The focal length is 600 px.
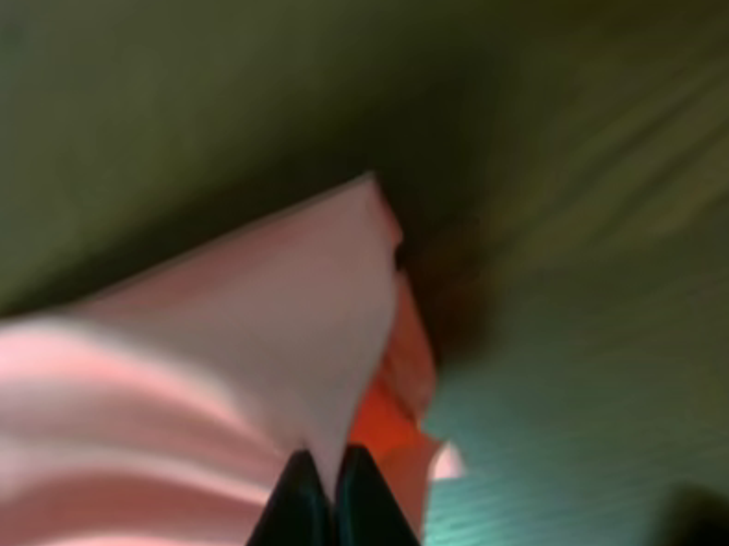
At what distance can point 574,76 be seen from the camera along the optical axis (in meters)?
0.27

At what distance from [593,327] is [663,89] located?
0.352 feet

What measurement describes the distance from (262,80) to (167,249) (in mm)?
107

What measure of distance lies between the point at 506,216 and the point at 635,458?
0.12 meters

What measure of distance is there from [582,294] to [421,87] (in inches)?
4.82

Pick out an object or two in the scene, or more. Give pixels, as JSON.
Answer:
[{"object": "pink fabric", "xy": [203, 390]}]

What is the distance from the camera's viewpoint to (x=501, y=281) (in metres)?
0.28

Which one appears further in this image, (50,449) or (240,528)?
(50,449)

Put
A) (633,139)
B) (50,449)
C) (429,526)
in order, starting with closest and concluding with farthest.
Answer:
(633,139) → (429,526) → (50,449)

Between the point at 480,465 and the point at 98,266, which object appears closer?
the point at 480,465

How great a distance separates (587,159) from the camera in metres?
0.27

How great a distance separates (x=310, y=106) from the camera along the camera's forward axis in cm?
30.5

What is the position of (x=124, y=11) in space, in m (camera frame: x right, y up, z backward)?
(-0.136, 0.148, -0.330)

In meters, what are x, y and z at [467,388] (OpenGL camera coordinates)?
(0.049, -0.055, -0.291)

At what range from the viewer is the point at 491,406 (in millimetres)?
288

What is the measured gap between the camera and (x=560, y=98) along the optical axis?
275 millimetres

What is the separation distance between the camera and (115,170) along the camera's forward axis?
1.102 feet

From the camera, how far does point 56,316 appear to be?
0.34 m
